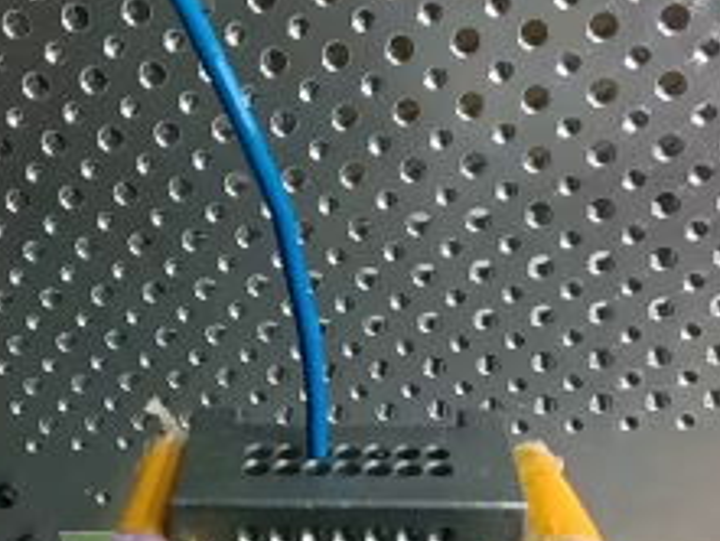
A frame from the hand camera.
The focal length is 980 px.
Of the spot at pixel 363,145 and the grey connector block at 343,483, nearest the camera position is the grey connector block at 343,483.
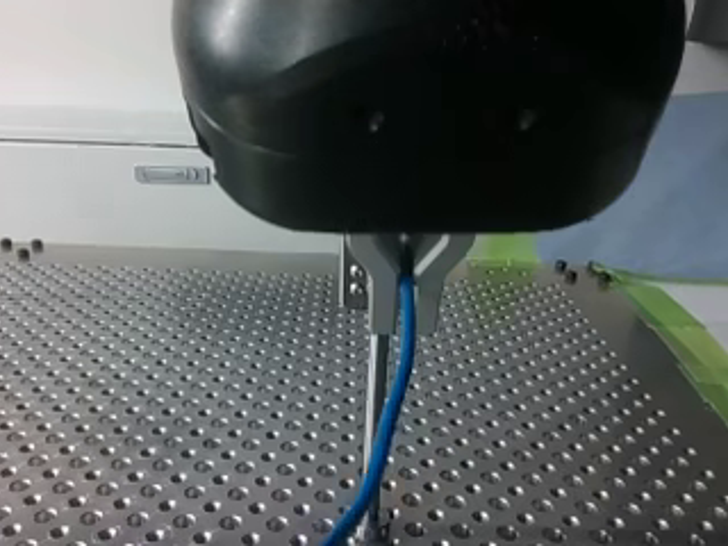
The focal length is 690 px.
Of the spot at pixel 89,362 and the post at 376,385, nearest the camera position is the post at 376,385.
